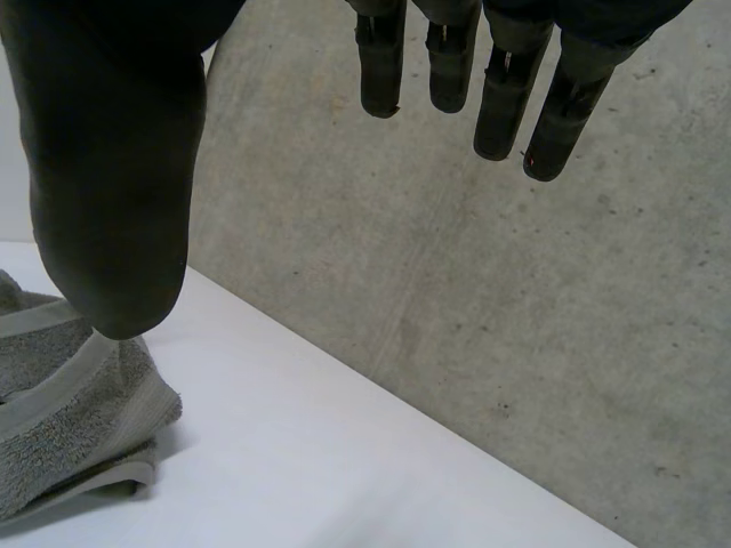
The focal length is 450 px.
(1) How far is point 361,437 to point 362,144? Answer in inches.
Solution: 18.5
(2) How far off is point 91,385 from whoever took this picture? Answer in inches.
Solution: 12.5
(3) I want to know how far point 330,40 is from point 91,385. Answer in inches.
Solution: 27.5
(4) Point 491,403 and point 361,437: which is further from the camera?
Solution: point 491,403
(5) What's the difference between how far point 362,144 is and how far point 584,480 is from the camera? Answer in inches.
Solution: 6.0
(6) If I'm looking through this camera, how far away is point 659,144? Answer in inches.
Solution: 22.7
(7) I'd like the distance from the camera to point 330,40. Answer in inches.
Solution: 31.3
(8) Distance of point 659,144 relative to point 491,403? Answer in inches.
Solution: 16.6
